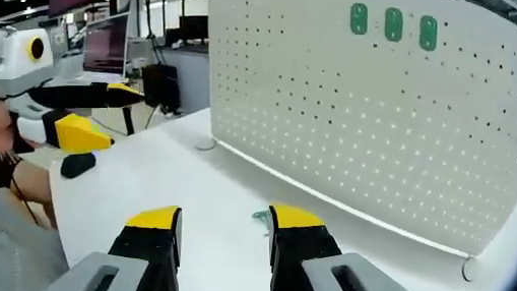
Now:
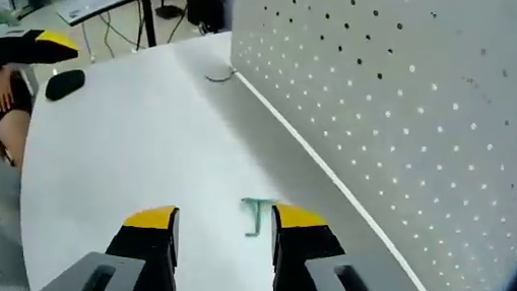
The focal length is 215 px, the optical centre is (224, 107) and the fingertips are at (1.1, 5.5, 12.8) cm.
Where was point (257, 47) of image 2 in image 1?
[232, 119]
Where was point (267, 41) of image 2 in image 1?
[241, 114]
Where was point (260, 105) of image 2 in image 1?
[243, 160]
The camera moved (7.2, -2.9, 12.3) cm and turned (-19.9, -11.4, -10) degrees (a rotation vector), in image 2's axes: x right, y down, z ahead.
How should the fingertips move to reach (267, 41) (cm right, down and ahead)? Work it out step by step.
Match in image 1: (241, 114)
Lens distortion: too large to triangulate
Depth ≈ 29.6 cm
Right of the camera ≈ 6.2 cm
Down from the camera ≈ -9.5 cm
Offset = (right, down, depth) − fingertips = (6.2, -9.5, 29.6) − (1.1, 5.5, 12.8) = (5.1, -15.0, 16.8) cm
Between the fingers? no
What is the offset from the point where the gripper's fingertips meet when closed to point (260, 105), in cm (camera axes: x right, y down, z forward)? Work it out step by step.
Match in image 1: (243, 160)
Lens distortion: small
With the camera's turn undone = (243, 160) rotated by (19.9, 11.4, 10) degrees = (283, 91)
Shift in x = 283 − 260 = 23 px
Pixels from centre = 283 − 224 = 59 px
Depth = (focal length × move right − pixels from centre × move ahead) / shift = (215 × 7.2 − 59 × 12.3) / 23 = (1548 − 725.7) / 23 = 822.3 / 23 = 35.8 cm
Right of the camera = (x − centre x) × depth / focal length = (260 − 224) × 35.8 / 215 = 6.0 cm
Down from the camera = (y − centre y) × depth / focal length = (105 − 107) × 35.8 / 215 = -0.3 cm
Offset = (right, down, depth) − fingertips = (6.0, -0.3, 35.8) − (1.1, 5.5, 12.8) = (4.9, -5.8, 23.0) cm
Between the fingers? no
